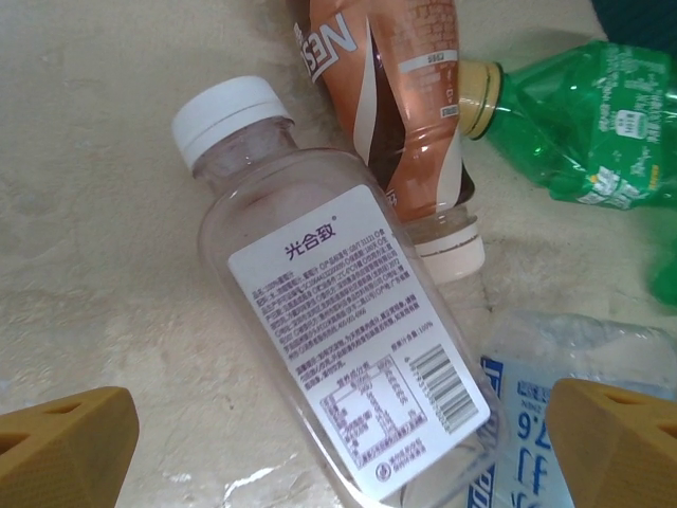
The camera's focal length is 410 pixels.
What's the distance between pixel (251, 231) and pixel (357, 175)?
A) 7.6 cm
B) 3.9 cm
Answer:
B)
please estimate depth for pixel (540, 146)
A) 17.3 cm
B) 37.1 cm
Answer:
A)
Pixel (289, 377) from pixel (657, 287), distance?
A) 8.9 cm
B) 19.6 cm
Answer:
B)
Need to know the nearer one: pixel (104, 437) or pixel (193, 218).
A) pixel (193, 218)
B) pixel (104, 437)
Answer:
B)
For this image, determine the depth of pixel (657, 287).
A) 20.8 cm
B) 10.8 cm
C) 5.6 cm
Answer:
A)
Depth of pixel (289, 377) from the viewer?
A) 7.5 cm
B) 23.2 cm
C) 13.2 cm
D) 4.2 cm
Answer:
C)
